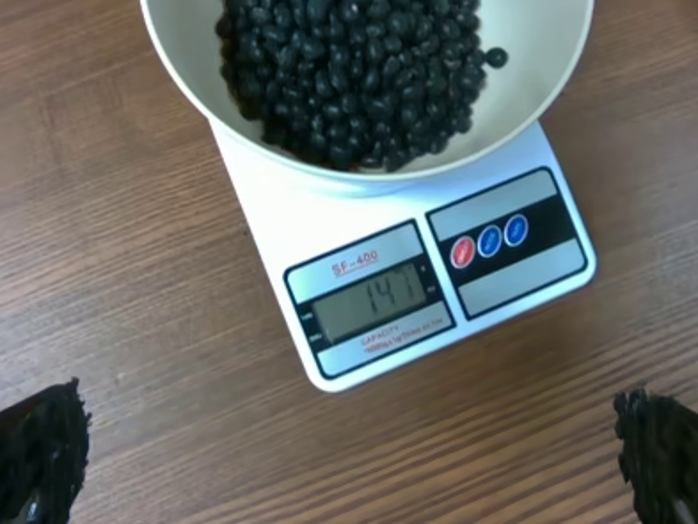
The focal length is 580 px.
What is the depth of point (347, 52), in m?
0.244
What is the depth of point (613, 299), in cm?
29.9
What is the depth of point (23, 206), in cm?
28.7
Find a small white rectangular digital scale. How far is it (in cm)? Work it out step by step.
Position in the image: (414, 265)
Opposite edges: (266, 267), (553, 152)
Apparent size = √((553 − 266)² + (267 − 152)²) = 309 px
Actual size ≈ 15.1 cm
Distance = focal length × actual size ÷ apparent size = 580 × 15.1 ÷ 309 = 28.3 cm
